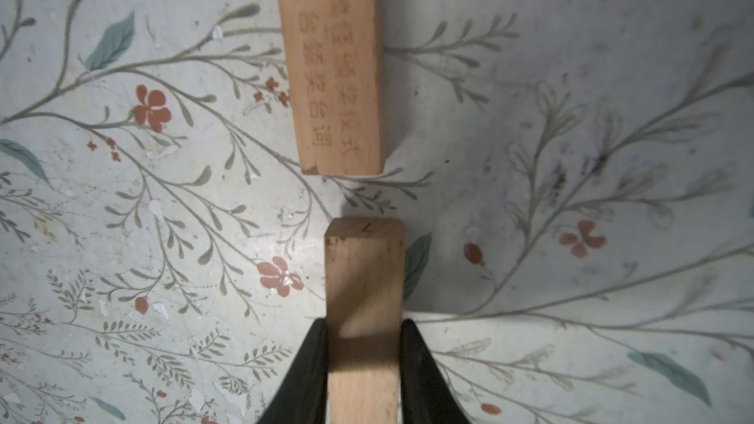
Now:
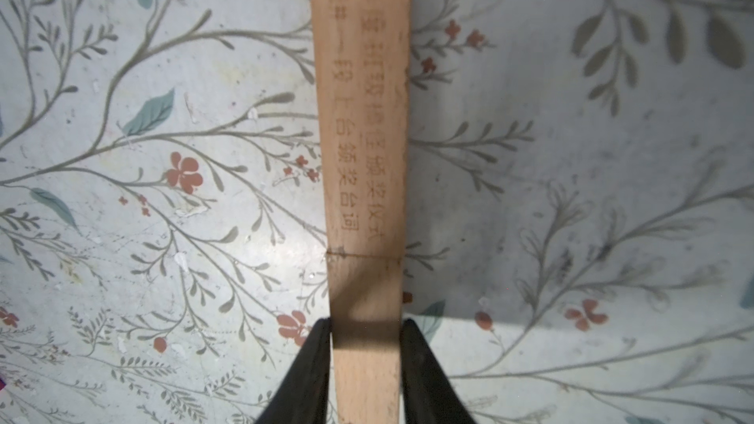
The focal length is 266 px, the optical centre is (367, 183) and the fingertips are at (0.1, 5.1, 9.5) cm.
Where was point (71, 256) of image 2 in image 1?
[44, 213]
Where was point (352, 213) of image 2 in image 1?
[323, 125]
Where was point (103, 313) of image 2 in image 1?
[82, 274]
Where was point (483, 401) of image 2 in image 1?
[476, 345]
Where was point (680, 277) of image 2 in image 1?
[684, 187]
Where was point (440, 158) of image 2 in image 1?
[418, 66]
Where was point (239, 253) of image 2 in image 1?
[214, 196]
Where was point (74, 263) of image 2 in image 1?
[48, 221]
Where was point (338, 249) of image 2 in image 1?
[311, 170]
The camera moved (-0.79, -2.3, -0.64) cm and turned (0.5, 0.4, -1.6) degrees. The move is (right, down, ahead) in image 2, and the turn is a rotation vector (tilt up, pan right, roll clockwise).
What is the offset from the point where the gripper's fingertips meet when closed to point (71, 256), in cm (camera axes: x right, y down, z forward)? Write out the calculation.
In image 1: (44, 213)
Lens distortion: small
Without the rotation = (44, 213) rotated by (-0.5, -0.4, 1.6) degrees = (38, 206)
Disparity in y = 206 - 256 = -50 px
Pixels from centre = 206 - 183 = 23 px
Depth = (focal length × move down - pixels from centre × move ahead) / disparity = (266 × (-2.3) - 23 × (-0.64)) / (-50) = (-611.8 - (-14.72)) / (-50) = -597.08 / (-50) = 11.9 cm
Right of the camera ≈ -13.3 cm
Down from the camera ≈ 3.1 cm
From the fingertips = (right, down, depth) - fingertips = (-13.3, 3.1, 11.9) - (0.1, 5.1, 9.5) = (-13.4, -2.0, 2.4) cm
Would the fingertips close on that exact spot? no
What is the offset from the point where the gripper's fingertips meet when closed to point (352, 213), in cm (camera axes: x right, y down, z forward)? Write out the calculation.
In image 1: (323, 125)
Lens distortion: small
Without the rotation = (323, 125) rotated by (-0.5, -0.4, 1.6) degrees = (323, 126)
Disparity in y = 126 - 213 = -87 px
Pixels from centre = 126 - 183 = -57 px
Depth = (focal length × move down - pixels from centre × move ahead) / disparity = (266 × (-2.3) - (-57) × (-0.64)) / (-87) = (-611.8 - 36.48) / (-87) = -648.28 / (-87) = 7.5 cm
Right of the camera = (x - centre x) × depth / focal length = (352 - 367) × 7.5 / 266 = -0.4 cm
Down from the camera = (y - centre y) × depth / focal length = (213 - 183) × 7.5 / 266 = 0.8 cm
From the fingertips = (right, down, depth) - fingertips = (-0.4, 0.8, 7.5) - (0.1, 5.1, 9.5) = (-0.5, -4.3, -2.0) cm
Would the fingertips close on that exact spot? no
